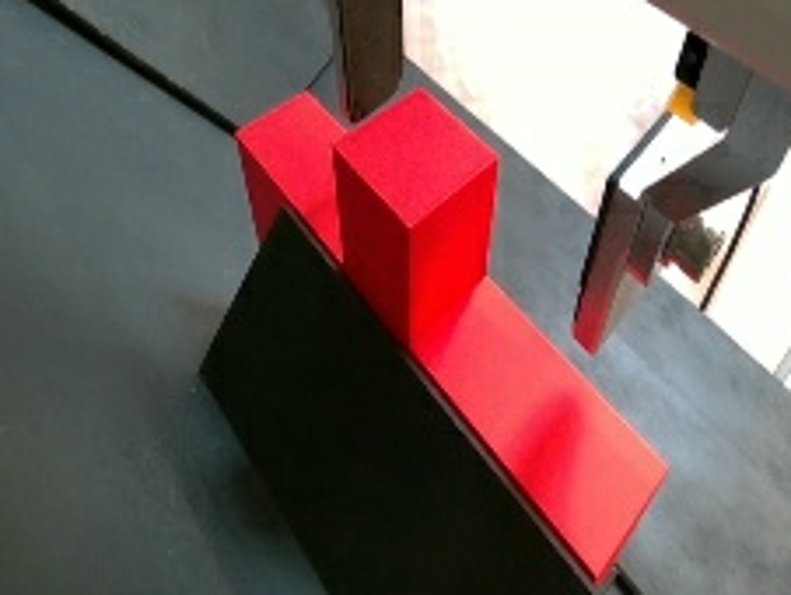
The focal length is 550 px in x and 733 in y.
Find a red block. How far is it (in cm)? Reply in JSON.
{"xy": [414, 190], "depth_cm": 12.8}
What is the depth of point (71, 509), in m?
0.106
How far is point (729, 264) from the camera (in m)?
0.505
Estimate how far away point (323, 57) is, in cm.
57.4
